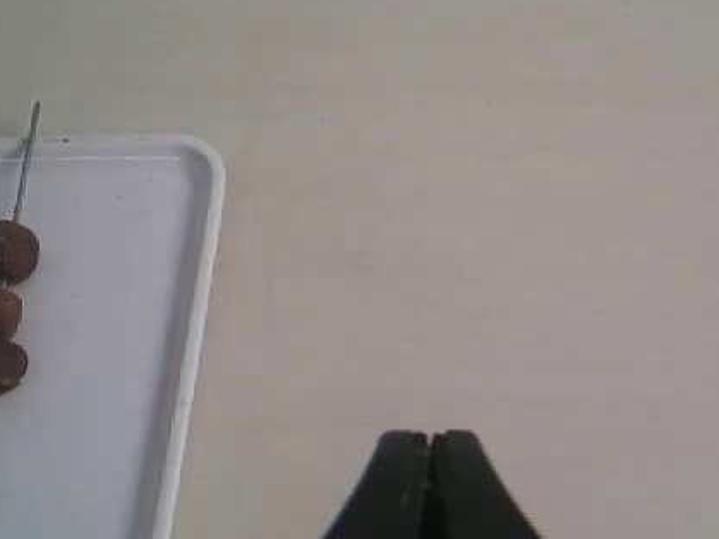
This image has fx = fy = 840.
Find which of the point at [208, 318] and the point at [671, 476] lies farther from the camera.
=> the point at [208, 318]
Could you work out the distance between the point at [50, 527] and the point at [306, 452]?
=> 105 millimeters
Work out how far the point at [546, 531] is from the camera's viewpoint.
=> 330 millimeters
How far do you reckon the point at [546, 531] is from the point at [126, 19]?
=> 365 millimeters
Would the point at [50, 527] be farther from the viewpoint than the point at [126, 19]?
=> no
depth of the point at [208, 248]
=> 405 millimeters
